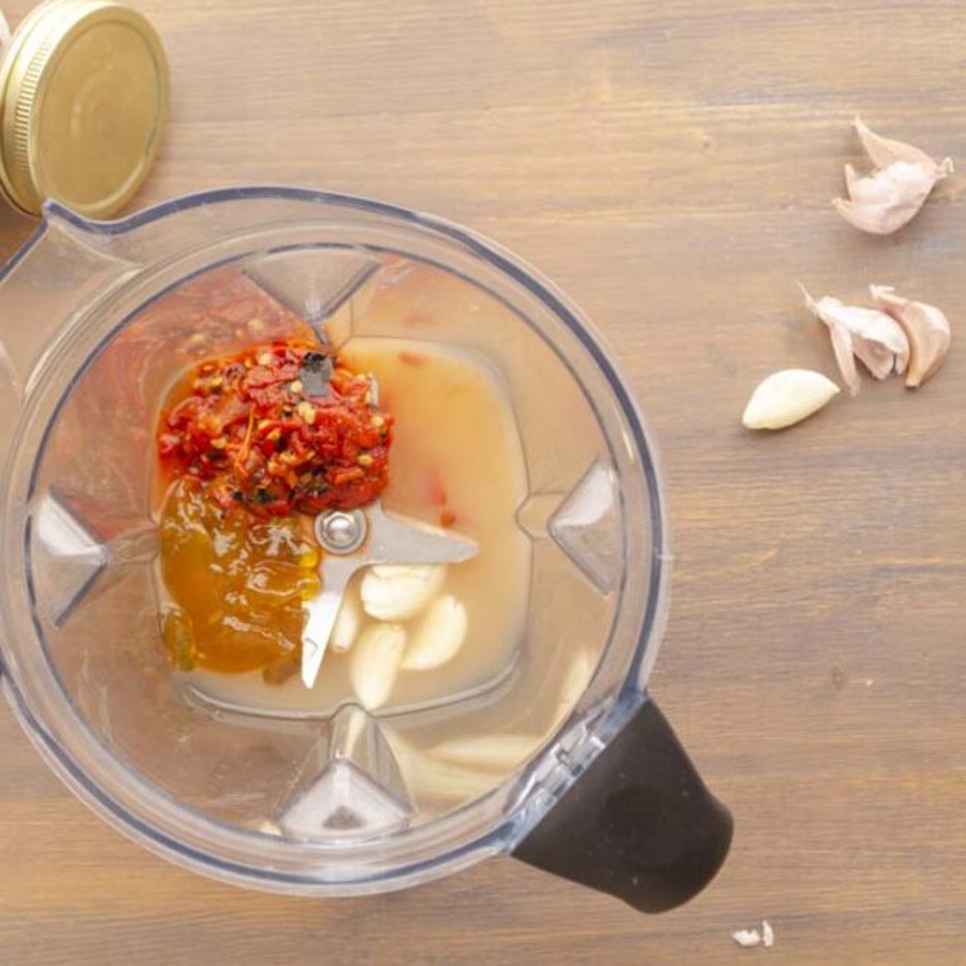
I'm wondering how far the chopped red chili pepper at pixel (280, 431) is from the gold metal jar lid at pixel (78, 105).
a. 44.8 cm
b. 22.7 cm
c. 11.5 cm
c

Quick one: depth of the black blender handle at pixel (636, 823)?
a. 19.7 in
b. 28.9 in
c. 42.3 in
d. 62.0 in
a

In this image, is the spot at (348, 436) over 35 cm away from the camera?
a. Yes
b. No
a

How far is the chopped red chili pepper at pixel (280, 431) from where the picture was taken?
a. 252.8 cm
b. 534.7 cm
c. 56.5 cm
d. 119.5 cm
c

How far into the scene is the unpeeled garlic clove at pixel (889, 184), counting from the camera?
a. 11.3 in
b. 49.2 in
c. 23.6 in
c

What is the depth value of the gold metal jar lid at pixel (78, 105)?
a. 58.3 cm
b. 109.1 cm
a

